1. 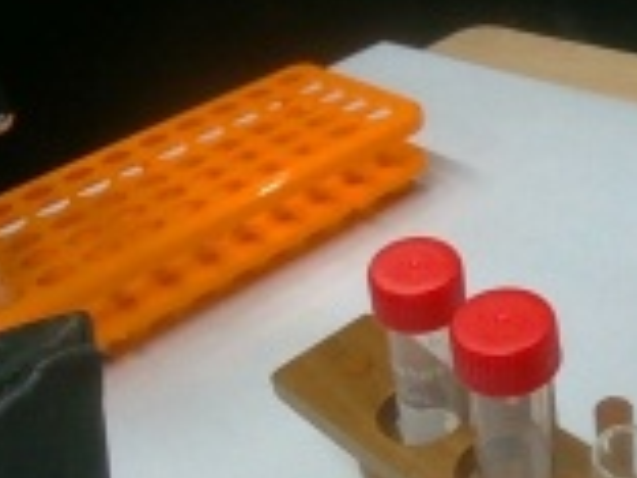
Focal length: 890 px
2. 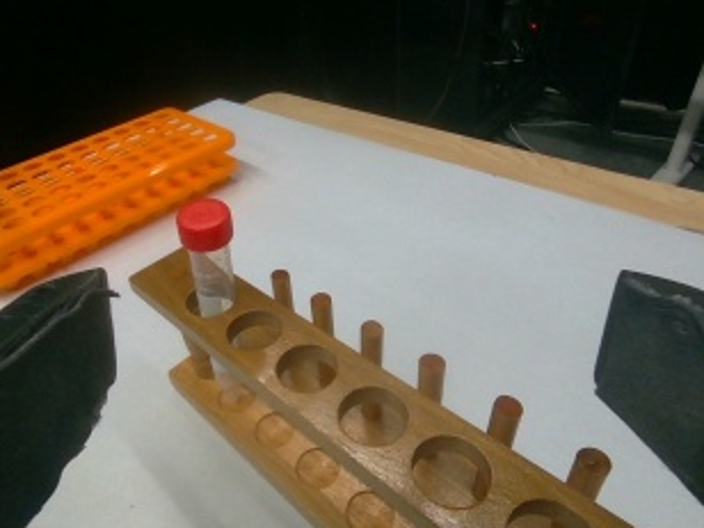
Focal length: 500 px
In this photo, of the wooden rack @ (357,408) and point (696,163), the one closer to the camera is the wooden rack @ (357,408).
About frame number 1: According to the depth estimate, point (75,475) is 3.3 inches from the camera.
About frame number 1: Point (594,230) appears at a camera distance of 16.2 inches.
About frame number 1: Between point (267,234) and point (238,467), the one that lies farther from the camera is point (267,234).
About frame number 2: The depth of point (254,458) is 9.2 inches.
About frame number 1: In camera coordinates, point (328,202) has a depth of 18.1 inches.
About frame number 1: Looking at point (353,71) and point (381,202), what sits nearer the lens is point (381,202).
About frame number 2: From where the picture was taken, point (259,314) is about 8.1 inches away.
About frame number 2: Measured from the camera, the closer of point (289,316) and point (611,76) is point (289,316).
